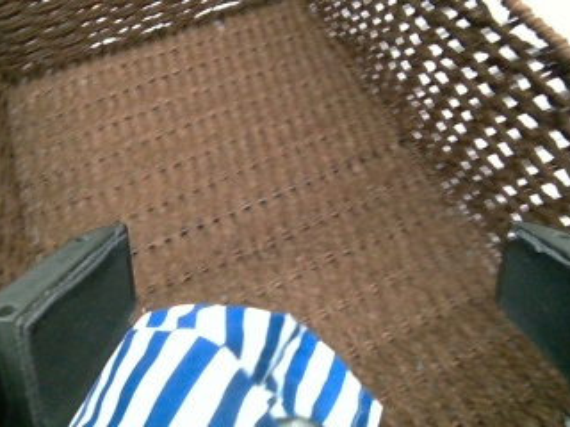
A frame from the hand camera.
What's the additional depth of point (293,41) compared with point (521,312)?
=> 22.3 centimetres.
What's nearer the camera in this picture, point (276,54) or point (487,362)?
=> Point (487,362).
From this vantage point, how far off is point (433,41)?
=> 20.4 centimetres.
